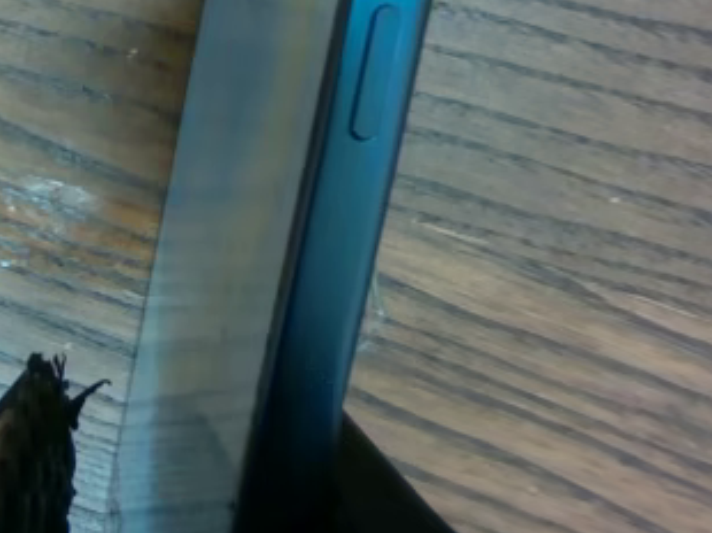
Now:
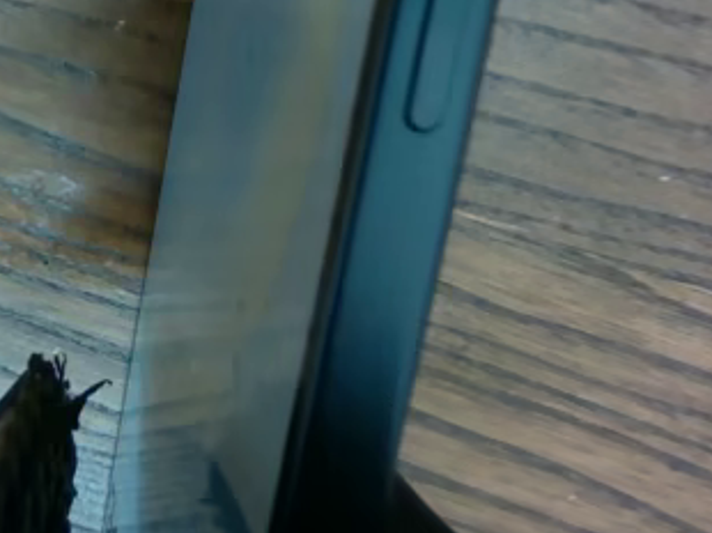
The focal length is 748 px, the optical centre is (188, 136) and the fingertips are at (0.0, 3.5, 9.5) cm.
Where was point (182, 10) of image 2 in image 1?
[188, 42]
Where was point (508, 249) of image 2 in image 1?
[476, 260]
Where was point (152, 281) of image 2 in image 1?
[156, 283]
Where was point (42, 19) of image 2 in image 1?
[63, 47]
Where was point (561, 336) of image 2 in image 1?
[523, 340]
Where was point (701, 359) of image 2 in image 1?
[648, 363]
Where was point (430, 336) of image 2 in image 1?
[403, 338]
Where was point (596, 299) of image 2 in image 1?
[553, 307]
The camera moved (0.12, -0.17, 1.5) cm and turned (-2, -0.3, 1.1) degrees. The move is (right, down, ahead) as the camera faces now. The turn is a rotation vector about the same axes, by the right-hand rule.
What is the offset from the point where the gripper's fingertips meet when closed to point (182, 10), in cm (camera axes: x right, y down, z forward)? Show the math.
Match in image 1: (188, 42)
Lens distortion: small
Without the rotation = (188, 42) rotated by (2, 0.3, -1.1) degrees = (190, 15)
Shift in x = 190 - 182 = 8 px, too small to triangulate
Depth ≈ 11.9 cm
Right of the camera = (x - centre x) × depth / focal length = (182 - 188) × 11.9 / 748 = -0.1 cm
Down from the camera = (y - centre y) × depth / focal length = (10 - 136) × 11.9 / 748 = -2.0 cm
Offset = (right, down, depth) - fingertips = (-0.1, -2.0, 11.9) - (0.0, 3.5, 9.5) = (-0.1, -5.5, 2.4) cm
If I closed now, would that point be between the fingertips? no
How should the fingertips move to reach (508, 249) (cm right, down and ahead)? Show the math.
Match in image 1: (476, 260)
Lens distortion: small
Without the rotation = (476, 260) rotated by (2, 0.3, -1.1) degrees = (481, 228)
Shift in x = 481 - 508 = -27 px
Pixels from centre = 481 - 188 = 293 px
Depth = (focal length × move right - pixels from centre × move ahead) / shift = (748 × 0.12 - 293 × 1.5) / (-27) = (89.76 - 439.5) / (-27) = -349.74 / (-27) = 13.0 cm
Right of the camera = (x - centre x) × depth / focal length = (508 - 188) × 13.0 / 748 = 5.6 cm
Down from the camera = (y - centre y) × depth / focal length = (249 - 136) × 13.0 / 748 = 2.0 cm
Offset = (right, down, depth) - fingertips = (5.6, 2.0, 13.0) - (0.0, 3.5, 9.5) = (5.6, -1.5, 3.5) cm
If I closed now, would that point be between the fingertips? no
